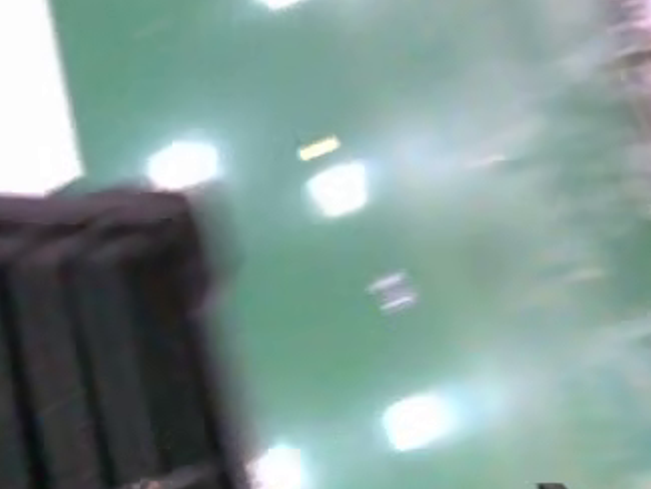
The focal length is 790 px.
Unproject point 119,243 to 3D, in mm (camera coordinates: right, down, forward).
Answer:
(-124, -1, 471)

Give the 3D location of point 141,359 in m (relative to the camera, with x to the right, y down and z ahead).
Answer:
(-0.108, 0.067, 0.460)

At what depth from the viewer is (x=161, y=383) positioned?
18.24 inches

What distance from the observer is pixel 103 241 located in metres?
0.461

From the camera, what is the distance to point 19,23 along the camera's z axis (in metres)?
0.636

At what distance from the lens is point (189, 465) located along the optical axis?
0.455m

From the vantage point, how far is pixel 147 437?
17.46 inches

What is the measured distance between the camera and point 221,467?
0.461 m

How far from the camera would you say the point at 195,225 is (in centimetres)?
48.6

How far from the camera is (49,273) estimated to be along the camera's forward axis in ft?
1.399

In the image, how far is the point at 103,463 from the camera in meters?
0.416
